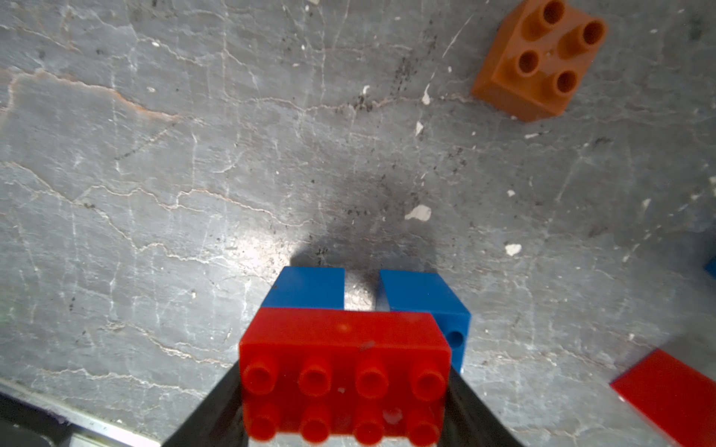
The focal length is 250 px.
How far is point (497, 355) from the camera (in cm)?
14.2
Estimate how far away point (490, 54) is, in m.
0.11
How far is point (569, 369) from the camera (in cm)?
14.3
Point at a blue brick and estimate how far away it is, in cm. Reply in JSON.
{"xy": [408, 291], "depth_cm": 11.5}
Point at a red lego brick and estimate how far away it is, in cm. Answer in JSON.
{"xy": [341, 371], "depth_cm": 7.6}
